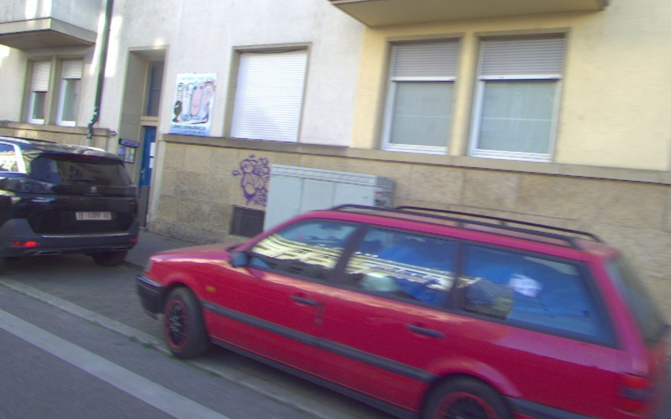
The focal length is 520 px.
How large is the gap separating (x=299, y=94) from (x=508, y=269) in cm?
674

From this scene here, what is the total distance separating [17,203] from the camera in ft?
20.9

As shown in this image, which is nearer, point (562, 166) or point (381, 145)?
point (562, 166)

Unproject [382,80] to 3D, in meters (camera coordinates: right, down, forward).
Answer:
(0.74, -1.93, 8.03)

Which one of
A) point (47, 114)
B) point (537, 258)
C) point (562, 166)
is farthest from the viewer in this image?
point (47, 114)

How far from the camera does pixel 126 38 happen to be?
1203cm

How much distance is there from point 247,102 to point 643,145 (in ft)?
22.3

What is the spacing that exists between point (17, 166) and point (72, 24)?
274 inches

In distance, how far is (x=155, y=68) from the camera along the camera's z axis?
12434 mm

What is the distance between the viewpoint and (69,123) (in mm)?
13665

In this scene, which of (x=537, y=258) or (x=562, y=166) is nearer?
(x=537, y=258)

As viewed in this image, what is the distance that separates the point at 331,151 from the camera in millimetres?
8446

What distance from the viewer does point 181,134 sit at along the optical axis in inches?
424

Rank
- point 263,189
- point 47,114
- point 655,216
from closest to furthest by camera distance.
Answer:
point 655,216 → point 263,189 → point 47,114

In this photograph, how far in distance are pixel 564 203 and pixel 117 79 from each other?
10.0 meters

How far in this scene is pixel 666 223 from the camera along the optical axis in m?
5.66

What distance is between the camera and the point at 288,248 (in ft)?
13.5

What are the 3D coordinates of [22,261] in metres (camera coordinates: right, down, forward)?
(-4.36, 0.71, 7.81)

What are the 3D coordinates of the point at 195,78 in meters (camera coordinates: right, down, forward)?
(-2.73, -2.51, 10.60)

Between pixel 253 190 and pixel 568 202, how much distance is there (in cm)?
541

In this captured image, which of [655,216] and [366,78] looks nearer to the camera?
[655,216]

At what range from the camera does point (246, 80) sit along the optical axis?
9.98 metres

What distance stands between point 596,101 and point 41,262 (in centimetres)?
785
